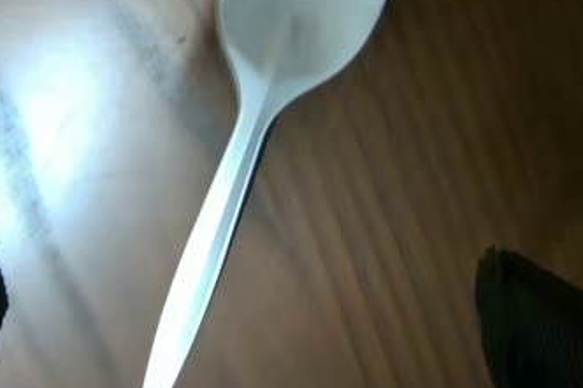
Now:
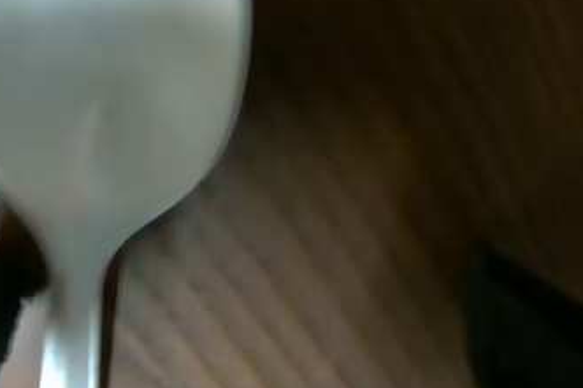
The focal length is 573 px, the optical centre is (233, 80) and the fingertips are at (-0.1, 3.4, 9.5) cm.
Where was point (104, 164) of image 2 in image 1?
[288, 49]
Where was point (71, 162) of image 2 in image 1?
[269, 46]
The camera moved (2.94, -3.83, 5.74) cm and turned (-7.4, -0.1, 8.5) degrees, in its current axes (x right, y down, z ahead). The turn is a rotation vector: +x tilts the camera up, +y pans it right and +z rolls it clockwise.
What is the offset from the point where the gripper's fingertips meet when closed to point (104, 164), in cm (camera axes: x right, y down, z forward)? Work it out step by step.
Same point in image 1: (288, 49)
Lens distortion: small
With the camera's turn undone = (288, 49) rotated by (7.4, 0.1, -8.5) degrees = (279, -34)
Disparity in y = -34 − 164 = -198 px
Pixels from centre = -34 − 80 = -114 px
Depth = (focal length × move down − pixels from centre × move ahead) ÷ disparity = (573 × (-3.83) − (-114) × 5.74) ÷ (-198) = (-2194.59 − (-654.36)) ÷ (-198) = -1540.23 ÷ (-198) = 7.8 cm
Right of the camera = (x − centre x) × depth ÷ focal length = (104 − 233) × 7.8 ÷ 573 = -1.8 cm
Down from the camera = (y − centre y) × depth ÷ focal length = (164 − 80) × 7.8 ÷ 573 = 1.1 cm
Offset = (right, down, depth) − fingertips = (-1.8, 1.1, 7.8) − (-0.1, 3.4, 9.5) = (-1.7, -2.3, -1.7) cm
Between the fingers? no
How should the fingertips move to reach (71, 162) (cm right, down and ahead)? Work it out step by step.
Same point in image 1: (269, 46)
Lens distortion: small
With the camera's turn undone = (269, 46) rotated by (7.4, 0.1, -8.5) degrees = (260, -34)
Disparity in y = -34 − 162 = -196 px
Pixels from centre = -34 − 80 = -114 px
Depth = (focal length × move down − pixels from centre × move ahead) ÷ disparity = (573 × (-3.83) − (-114) × 5.74) ÷ (-196) = (-2194.59 − (-654.36)) ÷ (-196) = -1540.23 ÷ (-196) = 7.9 cm
Right of the camera = (x − centre x) × depth ÷ focal length = (71 − 233) × 7.9 ÷ 573 = -2.2 cm
Down from the camera = (y − centre y) × depth ÷ focal length = (162 − 80) × 7.9 ÷ 573 = 1.1 cm
Offset = (right, down, depth) − fingertips = (-2.2, 1.1, 7.9) − (-0.1, 3.4, 9.5) = (-2.1, -2.3, -1.6) cm
Between the fingers? no
